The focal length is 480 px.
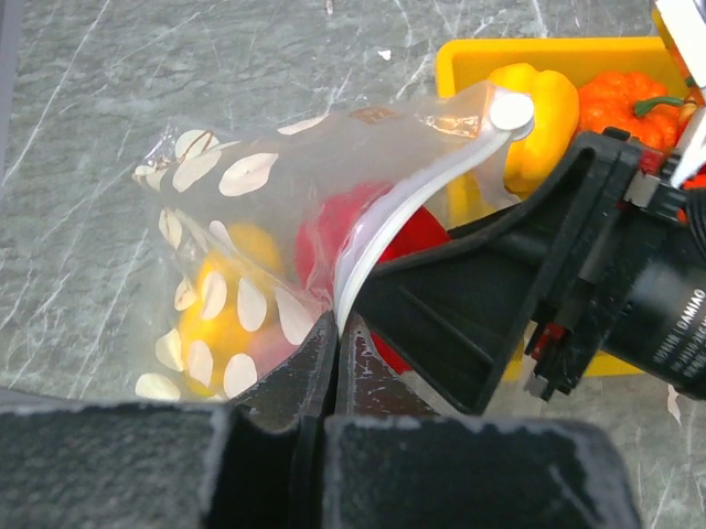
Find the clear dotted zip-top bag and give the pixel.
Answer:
[220, 198]

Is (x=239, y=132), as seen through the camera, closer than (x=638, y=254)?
No

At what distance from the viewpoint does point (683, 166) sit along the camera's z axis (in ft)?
0.468

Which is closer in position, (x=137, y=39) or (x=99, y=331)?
(x=99, y=331)

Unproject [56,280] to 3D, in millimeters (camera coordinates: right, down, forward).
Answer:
(-226, 12, 366)

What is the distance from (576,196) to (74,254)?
368mm

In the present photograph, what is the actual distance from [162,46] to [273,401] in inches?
17.09

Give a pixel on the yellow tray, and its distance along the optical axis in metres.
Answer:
(473, 56), 0.353 metres

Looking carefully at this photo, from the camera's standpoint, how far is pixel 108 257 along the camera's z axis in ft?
1.218

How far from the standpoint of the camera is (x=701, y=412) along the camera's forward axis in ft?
1.102

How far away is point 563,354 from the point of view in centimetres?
16.6

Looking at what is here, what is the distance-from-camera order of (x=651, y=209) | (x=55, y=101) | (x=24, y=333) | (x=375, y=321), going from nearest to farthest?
(x=651, y=209) → (x=375, y=321) → (x=24, y=333) → (x=55, y=101)

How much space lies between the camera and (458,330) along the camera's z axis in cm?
17.2

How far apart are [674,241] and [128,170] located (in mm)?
381

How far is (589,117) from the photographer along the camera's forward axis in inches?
13.61

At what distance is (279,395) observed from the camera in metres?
0.084

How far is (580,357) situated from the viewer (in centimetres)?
16.2

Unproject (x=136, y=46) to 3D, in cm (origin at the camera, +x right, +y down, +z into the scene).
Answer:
(-19.1, -19.3, 42.4)

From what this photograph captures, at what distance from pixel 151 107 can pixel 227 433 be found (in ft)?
1.413
